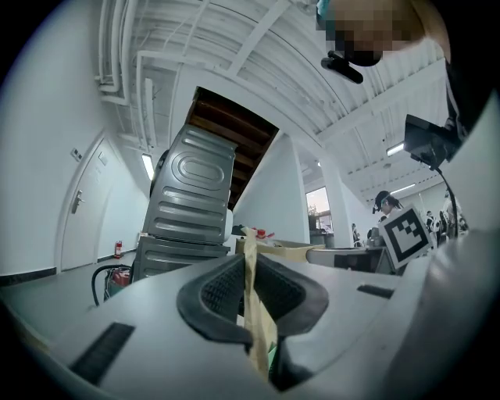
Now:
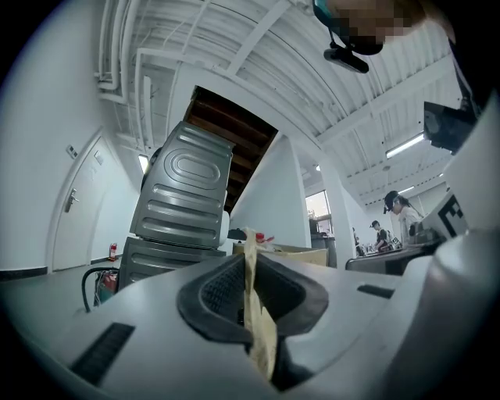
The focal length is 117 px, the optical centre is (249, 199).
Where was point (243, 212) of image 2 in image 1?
[245, 208]
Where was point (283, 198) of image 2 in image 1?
[283, 195]
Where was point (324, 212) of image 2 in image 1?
[326, 207]
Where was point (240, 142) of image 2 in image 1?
[242, 141]
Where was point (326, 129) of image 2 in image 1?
[326, 127]
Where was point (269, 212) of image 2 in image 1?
[270, 209]
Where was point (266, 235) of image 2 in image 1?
[266, 231]
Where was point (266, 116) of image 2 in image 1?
[267, 115]
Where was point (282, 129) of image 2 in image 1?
[283, 127]
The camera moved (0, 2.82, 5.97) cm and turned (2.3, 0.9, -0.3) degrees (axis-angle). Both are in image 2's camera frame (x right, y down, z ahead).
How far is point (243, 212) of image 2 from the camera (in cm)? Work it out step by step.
Match in image 1: (245, 208)
Lens distortion: small
With the camera's turn undone = (245, 208) rotated by (-2.3, -0.9, 0.3) degrees = (243, 213)
Parallax in y = 213 - 212 = 1 px, too small to triangulate
Estimated depth ≈ 216.7 cm
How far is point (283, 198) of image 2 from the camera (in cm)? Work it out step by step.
Match in image 1: (283, 195)
Lens distortion: small
With the camera's turn undone = (283, 195) rotated by (-2.3, -0.9, 0.3) degrees = (281, 200)
Parallax in x = 281 - 283 = -2 px, too small to triangulate
Estimated depth ≈ 141.0 cm
